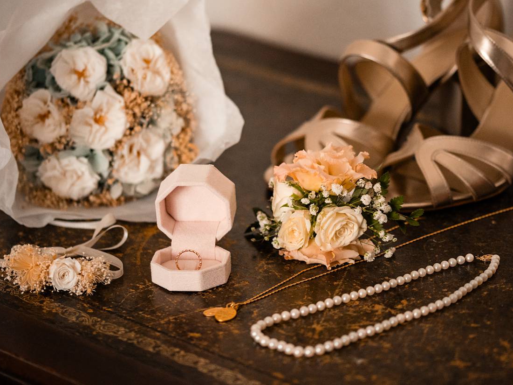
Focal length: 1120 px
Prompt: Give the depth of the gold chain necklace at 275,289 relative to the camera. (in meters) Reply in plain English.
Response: Close to 0.753 m.

